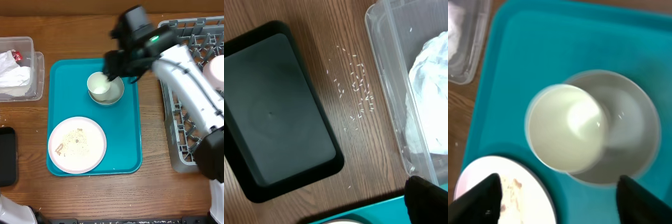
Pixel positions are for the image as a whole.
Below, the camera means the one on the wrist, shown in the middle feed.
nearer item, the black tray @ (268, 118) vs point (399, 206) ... The black tray @ (268, 118)
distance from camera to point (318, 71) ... 36.0 cm
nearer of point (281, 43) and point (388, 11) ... Point (388, 11)
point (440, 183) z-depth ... 41.0 cm
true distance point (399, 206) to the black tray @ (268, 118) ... 31.0 cm
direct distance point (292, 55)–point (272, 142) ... 16.4 cm
